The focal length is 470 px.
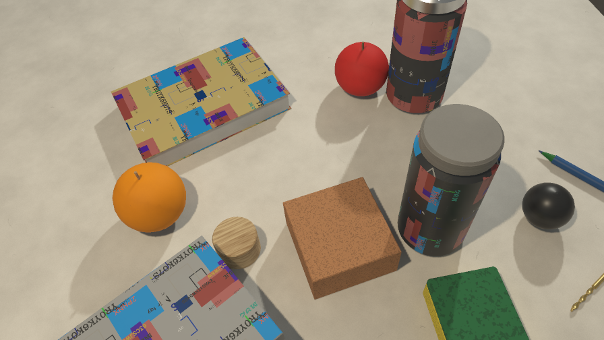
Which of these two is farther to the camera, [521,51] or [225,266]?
[521,51]

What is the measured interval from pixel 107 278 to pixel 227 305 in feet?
0.489

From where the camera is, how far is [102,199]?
49.0 centimetres

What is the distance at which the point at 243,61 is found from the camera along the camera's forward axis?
0.564m

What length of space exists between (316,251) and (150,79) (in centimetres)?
30.4

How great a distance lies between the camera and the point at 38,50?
639mm

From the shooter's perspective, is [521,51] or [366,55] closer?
[366,55]

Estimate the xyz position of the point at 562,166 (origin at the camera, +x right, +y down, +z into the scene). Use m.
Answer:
(0.261, -0.004, 0.472)

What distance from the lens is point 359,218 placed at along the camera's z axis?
0.413 m

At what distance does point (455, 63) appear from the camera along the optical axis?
0.576m

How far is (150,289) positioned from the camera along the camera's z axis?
0.366 meters

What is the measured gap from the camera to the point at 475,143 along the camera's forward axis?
326 millimetres

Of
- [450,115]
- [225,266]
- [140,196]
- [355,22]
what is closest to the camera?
[450,115]

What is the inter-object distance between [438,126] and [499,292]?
0.491ft

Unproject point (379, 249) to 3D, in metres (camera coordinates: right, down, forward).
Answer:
(0.065, 0.067, 0.394)

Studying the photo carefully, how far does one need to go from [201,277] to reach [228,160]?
16.9 cm

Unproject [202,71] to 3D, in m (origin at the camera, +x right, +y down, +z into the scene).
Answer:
(-0.118, -0.117, 0.558)

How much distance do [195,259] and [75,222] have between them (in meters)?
0.173

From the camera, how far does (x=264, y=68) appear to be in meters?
0.554

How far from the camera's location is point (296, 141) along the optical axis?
520 mm

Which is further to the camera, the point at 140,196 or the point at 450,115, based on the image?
the point at 140,196

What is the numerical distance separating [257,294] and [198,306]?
0.246 ft

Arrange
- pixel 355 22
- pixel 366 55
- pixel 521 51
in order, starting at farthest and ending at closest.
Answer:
pixel 355 22, pixel 521 51, pixel 366 55
